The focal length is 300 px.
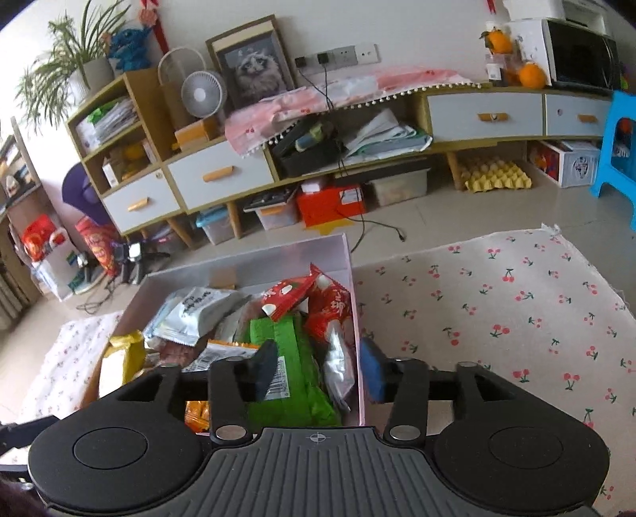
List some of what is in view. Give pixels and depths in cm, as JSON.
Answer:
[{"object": "yellow egg tray", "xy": [490, 174], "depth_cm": 97.1}, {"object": "green bag", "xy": [293, 369], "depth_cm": 18.1}]

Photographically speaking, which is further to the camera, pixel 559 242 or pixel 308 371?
pixel 559 242

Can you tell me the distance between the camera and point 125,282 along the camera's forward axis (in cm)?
116.9

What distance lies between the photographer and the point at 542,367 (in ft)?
0.551

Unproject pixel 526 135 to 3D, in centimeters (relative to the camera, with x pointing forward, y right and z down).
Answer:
(79.4, 75.0, -50.2)

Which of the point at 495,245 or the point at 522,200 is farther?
the point at 522,200

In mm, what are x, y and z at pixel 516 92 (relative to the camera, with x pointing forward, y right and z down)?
(698, 668, -619)

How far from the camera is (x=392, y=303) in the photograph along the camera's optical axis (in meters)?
0.265

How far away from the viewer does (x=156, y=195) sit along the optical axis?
1004mm

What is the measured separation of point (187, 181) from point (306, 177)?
1.437 ft

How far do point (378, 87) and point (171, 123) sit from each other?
79.4cm

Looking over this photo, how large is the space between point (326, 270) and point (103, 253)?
141.3 cm

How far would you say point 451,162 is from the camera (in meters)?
0.935

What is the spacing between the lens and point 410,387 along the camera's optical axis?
7.6 cm

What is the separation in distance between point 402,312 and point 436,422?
109 mm

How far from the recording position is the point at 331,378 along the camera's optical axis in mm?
183

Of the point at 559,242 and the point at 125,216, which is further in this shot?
the point at 125,216

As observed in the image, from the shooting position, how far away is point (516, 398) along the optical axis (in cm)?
6.1
